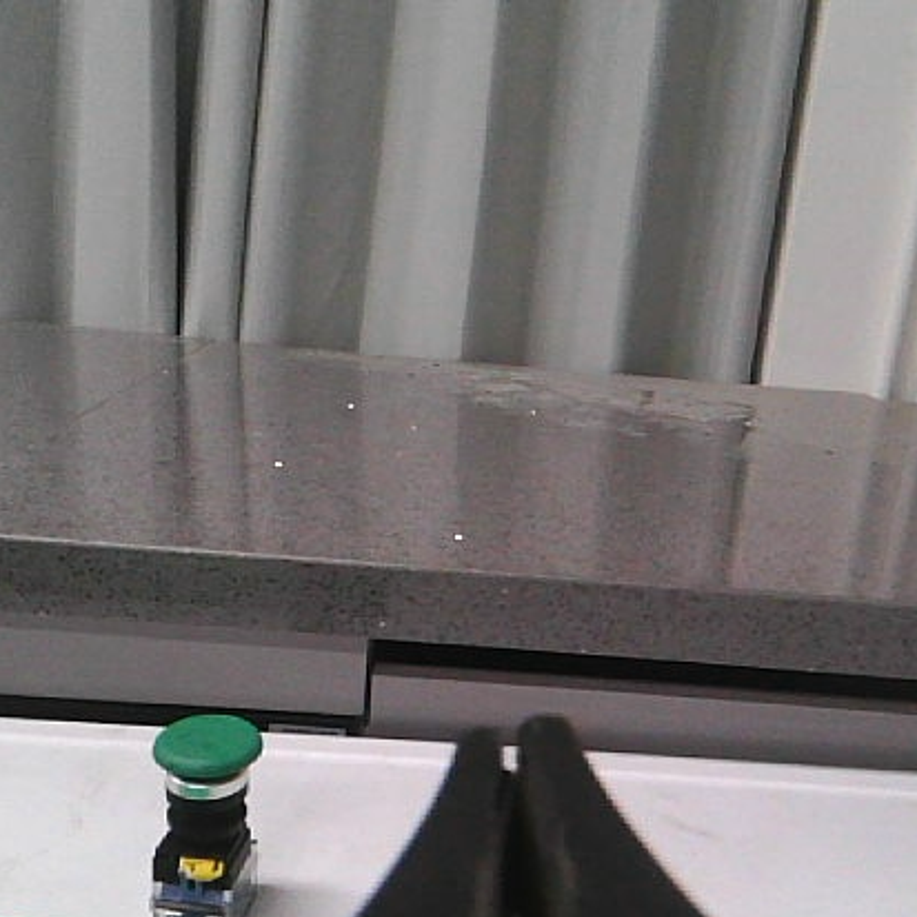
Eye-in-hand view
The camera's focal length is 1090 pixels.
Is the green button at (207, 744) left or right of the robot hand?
left
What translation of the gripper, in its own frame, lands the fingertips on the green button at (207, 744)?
Left by 11.2 cm, down by 14.9 cm, forward by 24.3 cm.
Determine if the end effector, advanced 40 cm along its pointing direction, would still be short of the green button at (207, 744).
Nope.
